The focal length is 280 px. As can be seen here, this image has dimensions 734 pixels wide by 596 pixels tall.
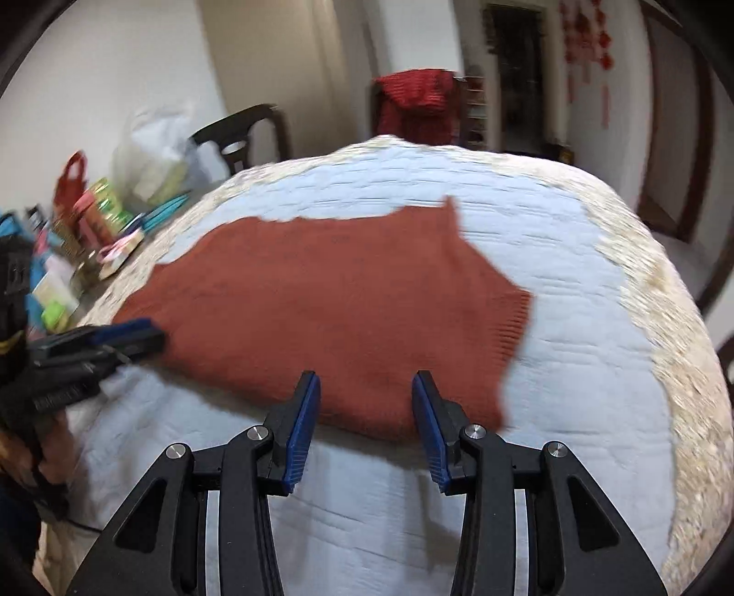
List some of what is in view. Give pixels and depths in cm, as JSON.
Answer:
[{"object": "red cloth", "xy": [418, 106], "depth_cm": 72.5}, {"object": "pale blue quilted cloth", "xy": [574, 367], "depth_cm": 13.2}]

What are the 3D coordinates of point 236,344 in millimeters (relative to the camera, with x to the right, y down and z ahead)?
(-75, 21, 152)

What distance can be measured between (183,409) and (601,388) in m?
0.269

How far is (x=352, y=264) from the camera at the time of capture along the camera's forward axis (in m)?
0.206

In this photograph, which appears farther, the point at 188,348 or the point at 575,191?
the point at 575,191

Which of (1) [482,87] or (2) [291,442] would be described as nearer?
(2) [291,442]

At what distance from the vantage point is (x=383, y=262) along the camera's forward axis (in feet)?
0.661

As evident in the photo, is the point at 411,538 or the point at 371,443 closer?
the point at 411,538

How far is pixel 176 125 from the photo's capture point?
1.973 ft

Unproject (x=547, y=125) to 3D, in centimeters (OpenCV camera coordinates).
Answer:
(213.9, -214.3, 225.8)

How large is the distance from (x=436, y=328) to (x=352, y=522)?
0.365ft

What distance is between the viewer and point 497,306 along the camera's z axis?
157 millimetres

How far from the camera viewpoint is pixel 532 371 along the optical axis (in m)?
0.139

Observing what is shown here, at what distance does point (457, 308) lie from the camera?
0.160 metres

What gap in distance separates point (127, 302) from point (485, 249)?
0.365m

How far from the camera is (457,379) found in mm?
130

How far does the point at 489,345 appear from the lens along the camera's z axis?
5.53 inches

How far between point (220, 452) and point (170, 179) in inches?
35.62
